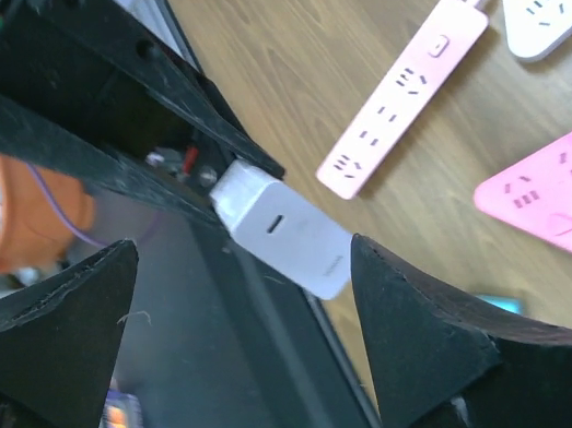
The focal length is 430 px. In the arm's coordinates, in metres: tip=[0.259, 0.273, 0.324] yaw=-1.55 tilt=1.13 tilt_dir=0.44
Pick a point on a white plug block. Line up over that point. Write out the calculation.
White plug block: at (269, 220)
Where the gripper would land: (290, 243)
Error right in the image ≈ -0.005 m
Error up in the image ≈ 0.009 m
Image right, in the arm's axes = (cos(yaw), sin(yaw)) = (cos(-1.55), sin(-1.55)) = (0.021, -1.000)
Image up, in the arm's axes = (-sin(yaw), cos(yaw)) = (1.000, 0.021)
Move = error right · image right + error up · image up = -0.005 · (0.021, -1.000) + 0.009 · (1.000, 0.021) = (0.009, 0.005) m
Target = tip + move = (0.259, 0.273) + (0.009, 0.005) = (0.268, 0.278) m
Distance to move = √(0.009² + 0.005²) = 0.010 m
Lined up already (within 0.02 m)? 0.010 < 0.02, so yes
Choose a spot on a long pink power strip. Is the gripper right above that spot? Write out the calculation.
Long pink power strip: at (551, 194)
Where the gripper would land: (290, 243)
Error right in the image ≈ 0.060 m
Error up in the image ≈ 0.030 m
Image right, in the arm's axes = (cos(yaw), sin(yaw)) = (cos(-1.55), sin(-1.55)) = (0.021, -1.000)
Image up, in the arm's axes = (-sin(yaw), cos(yaw)) = (1.000, 0.021)
Move = error right · image right + error up · image up = 0.060 · (0.021, -1.000) + 0.030 · (1.000, 0.021) = (0.031, -0.059) m
Target = tip + move = (0.259, 0.273) + (0.031, -0.059) = (0.290, 0.214) m
Distance to move = √(0.031² + (-0.059)²) = 0.067 m
Lined up (within 0.02 m)? 0.067 ≥ 0.02, so no
